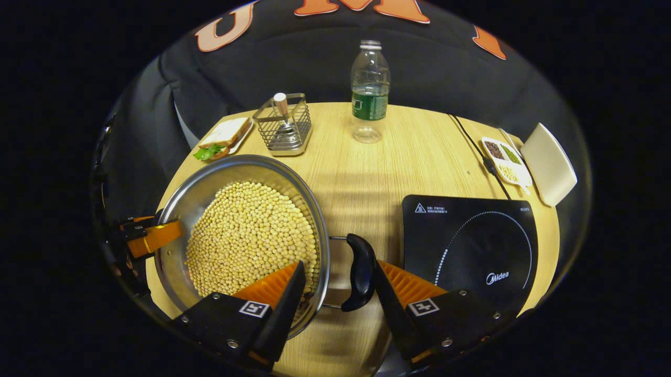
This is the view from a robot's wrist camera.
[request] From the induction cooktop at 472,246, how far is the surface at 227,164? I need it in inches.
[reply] It comes to 13.1 inches.
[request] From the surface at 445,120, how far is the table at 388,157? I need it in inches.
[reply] It comes to 11.5 inches.
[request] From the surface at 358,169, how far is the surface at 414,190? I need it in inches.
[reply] It comes to 4.0 inches.
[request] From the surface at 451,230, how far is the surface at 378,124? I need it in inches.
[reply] It comes to 9.1 inches.
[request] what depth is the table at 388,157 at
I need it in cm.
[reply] It's about 29.0 centimetres away.
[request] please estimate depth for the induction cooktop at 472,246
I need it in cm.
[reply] About 13.8 centimetres.
